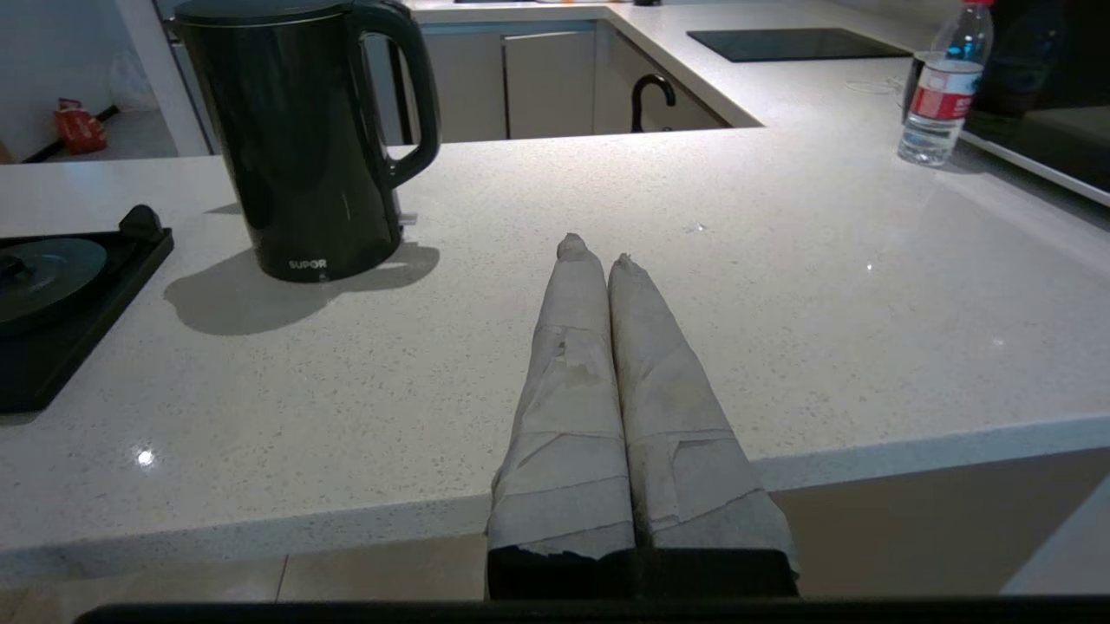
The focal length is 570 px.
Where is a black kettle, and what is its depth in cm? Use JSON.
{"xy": [299, 139], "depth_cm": 45.4}
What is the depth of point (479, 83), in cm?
183.4
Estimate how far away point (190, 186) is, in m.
0.675
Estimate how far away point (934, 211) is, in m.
0.622
